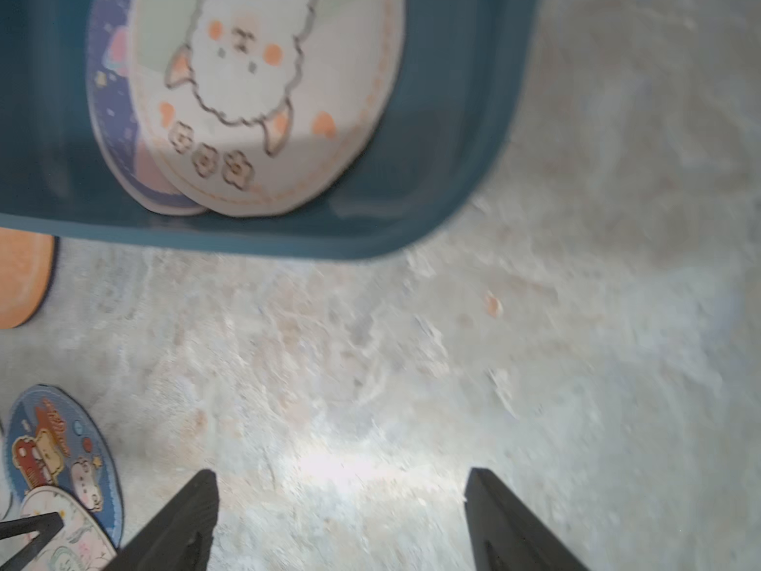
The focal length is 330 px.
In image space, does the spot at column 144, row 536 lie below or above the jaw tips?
below
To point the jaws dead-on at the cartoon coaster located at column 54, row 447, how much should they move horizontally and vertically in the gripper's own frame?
29.7 centimetres left / 19.5 centimetres down
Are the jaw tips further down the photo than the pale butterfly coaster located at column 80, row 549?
no
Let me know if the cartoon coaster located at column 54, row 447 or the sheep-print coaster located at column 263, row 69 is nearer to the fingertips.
the sheep-print coaster
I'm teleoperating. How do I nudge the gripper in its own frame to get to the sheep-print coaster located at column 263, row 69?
4.8 centimetres left / 11.0 centimetres up / 15.8 centimetres forward
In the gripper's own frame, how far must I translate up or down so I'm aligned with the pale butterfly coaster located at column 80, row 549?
28.4 centimetres down
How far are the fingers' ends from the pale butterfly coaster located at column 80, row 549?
41.3 centimetres
